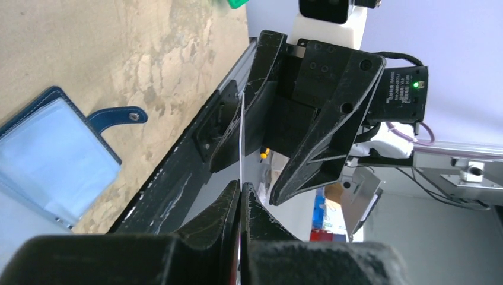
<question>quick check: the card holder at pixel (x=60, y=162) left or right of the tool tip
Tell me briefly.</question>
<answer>Relative to my fingers, the card holder at pixel (x=60, y=162) is on my left.</answer>
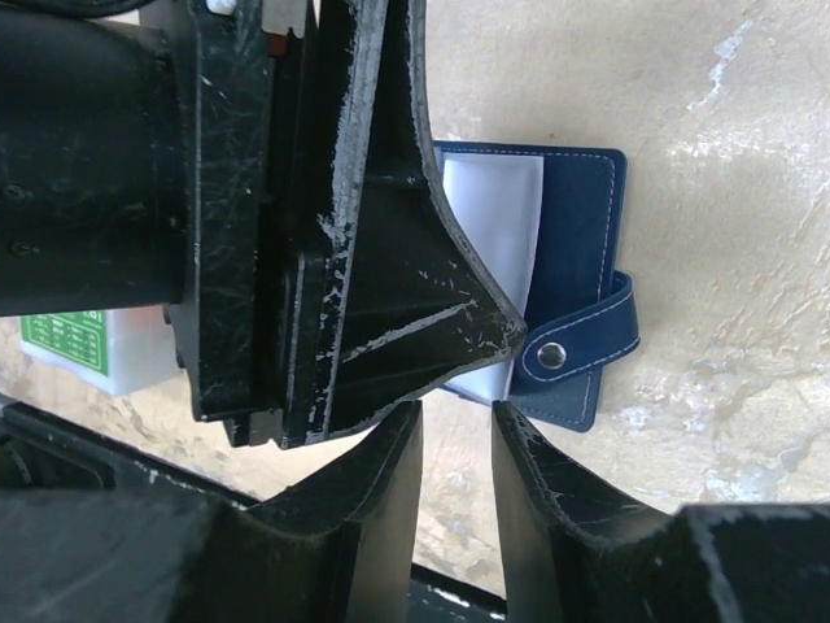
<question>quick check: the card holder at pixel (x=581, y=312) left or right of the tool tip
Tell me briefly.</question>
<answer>Relative to my fingers, the card holder at pixel (x=581, y=312) is on my right.</answer>
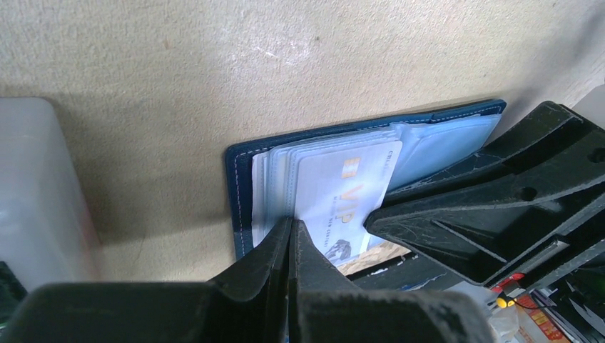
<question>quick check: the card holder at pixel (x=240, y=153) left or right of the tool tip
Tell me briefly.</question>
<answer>Relative to my fingers, the card holder at pixel (x=240, y=153) is on my left.</answer>
